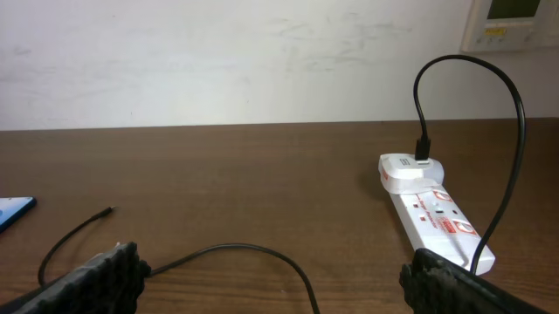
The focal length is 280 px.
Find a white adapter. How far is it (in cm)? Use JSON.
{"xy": [438, 226], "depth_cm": 30.1}
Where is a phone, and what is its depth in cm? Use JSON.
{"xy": [14, 205], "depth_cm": 39.3}
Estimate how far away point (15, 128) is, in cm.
66.3
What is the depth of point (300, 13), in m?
0.521
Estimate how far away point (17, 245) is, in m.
0.339
